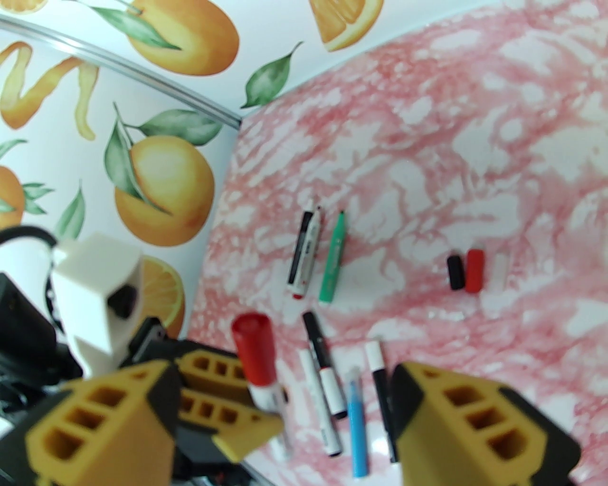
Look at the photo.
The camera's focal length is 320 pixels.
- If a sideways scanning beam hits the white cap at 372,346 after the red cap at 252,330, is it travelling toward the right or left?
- right
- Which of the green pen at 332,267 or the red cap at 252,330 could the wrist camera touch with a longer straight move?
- the green pen
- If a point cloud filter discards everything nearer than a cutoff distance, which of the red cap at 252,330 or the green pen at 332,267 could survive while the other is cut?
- the green pen
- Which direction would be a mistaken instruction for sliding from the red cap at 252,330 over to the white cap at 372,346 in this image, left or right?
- left
